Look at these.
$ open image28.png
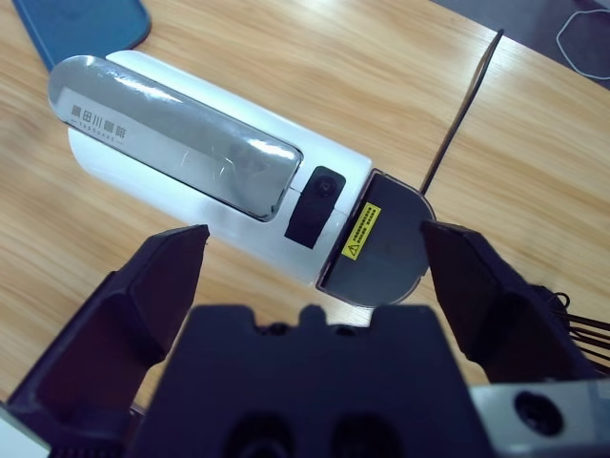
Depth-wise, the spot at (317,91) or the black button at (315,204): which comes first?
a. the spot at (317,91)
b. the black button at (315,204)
b.
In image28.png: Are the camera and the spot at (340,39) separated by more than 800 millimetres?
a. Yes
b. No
b.
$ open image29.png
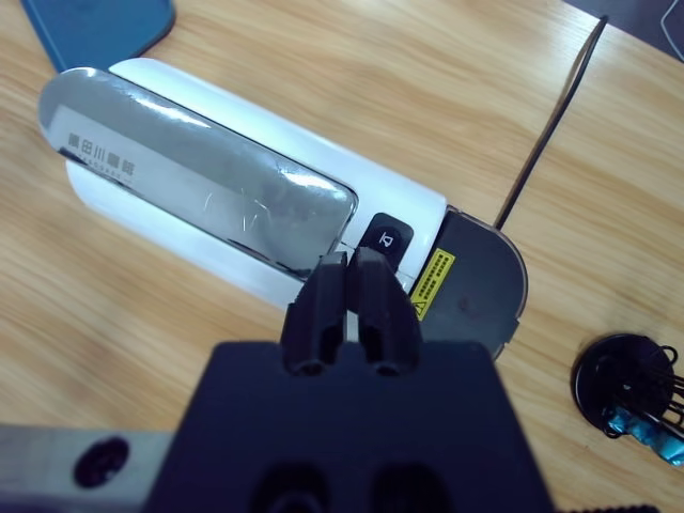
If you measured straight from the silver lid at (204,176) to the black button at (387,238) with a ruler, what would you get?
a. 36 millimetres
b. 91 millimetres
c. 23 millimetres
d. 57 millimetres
b.
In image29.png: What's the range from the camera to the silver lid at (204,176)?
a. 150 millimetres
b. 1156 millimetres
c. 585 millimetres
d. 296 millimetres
a.
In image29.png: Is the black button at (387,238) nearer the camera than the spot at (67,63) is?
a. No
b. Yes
b.
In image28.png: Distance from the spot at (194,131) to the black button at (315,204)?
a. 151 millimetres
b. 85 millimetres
b.
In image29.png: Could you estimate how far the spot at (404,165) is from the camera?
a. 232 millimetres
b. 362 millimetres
b.
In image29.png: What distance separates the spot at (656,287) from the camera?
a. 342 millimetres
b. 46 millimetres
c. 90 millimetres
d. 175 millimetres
a.
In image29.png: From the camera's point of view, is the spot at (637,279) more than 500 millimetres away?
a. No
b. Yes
a.
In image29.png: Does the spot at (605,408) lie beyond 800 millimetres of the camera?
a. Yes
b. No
b.
